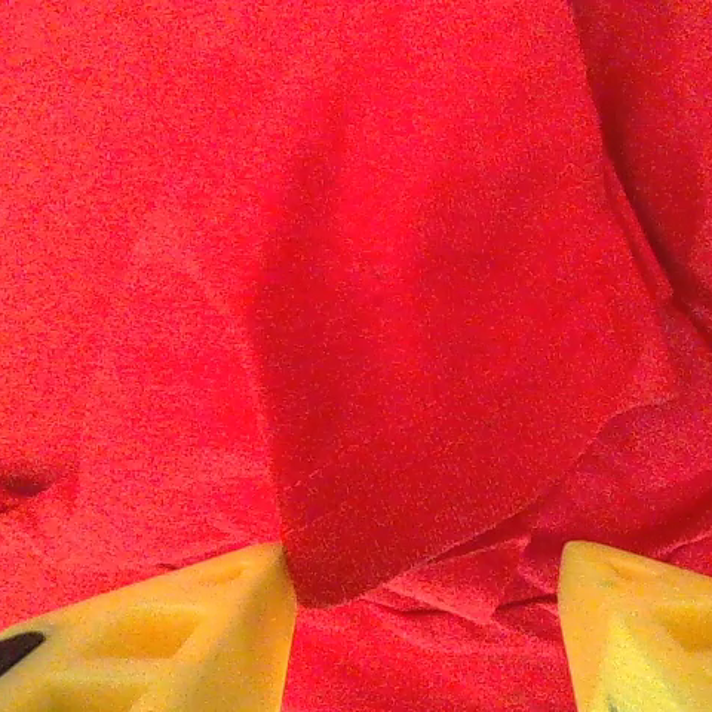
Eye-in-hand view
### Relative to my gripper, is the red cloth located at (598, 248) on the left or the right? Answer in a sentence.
For alignment with the red cloth, the direction of travel is right.

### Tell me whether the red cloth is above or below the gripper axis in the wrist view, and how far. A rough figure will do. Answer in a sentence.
To line the gripper up with the red cloth in its own frame, it must move 4 centimetres up.

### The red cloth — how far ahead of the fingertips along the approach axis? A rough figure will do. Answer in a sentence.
The remaining forward travel before the fingers are even with the red cloth is 4 centimetres.

